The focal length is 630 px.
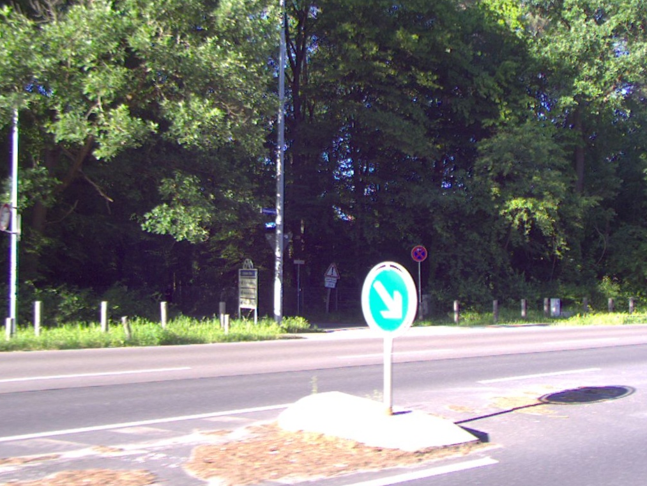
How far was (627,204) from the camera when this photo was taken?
153 ft

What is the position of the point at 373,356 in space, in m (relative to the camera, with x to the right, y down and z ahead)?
(0.85, 1.91, 11.00)

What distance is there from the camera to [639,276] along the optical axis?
116 feet

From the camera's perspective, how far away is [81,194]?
68.2 ft

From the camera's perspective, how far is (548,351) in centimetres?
1260

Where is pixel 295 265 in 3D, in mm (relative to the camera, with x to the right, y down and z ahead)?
(-1377, 1018, 30079)

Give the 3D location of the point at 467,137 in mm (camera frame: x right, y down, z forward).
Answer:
(6928, -4886, 31553)

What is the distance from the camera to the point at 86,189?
880 inches

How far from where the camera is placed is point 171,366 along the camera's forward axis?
29.9 feet

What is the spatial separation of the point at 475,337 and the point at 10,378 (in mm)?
10202

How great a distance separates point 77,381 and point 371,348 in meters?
5.96

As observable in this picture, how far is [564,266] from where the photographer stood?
34630 mm

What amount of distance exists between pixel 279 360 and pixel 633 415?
17.0 ft

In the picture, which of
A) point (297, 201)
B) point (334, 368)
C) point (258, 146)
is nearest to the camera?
point (334, 368)

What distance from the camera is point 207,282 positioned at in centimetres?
4228

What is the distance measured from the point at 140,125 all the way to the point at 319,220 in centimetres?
1592

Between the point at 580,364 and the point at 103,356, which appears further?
the point at 580,364

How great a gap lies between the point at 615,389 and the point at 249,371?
4.92 meters

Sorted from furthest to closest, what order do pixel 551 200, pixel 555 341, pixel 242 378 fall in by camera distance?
pixel 551 200 > pixel 555 341 > pixel 242 378

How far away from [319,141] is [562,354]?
19.4 m

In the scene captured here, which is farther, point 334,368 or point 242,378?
point 334,368

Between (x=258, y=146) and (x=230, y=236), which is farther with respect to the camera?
(x=230, y=236)

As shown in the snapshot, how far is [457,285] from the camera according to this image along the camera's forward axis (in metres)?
26.6
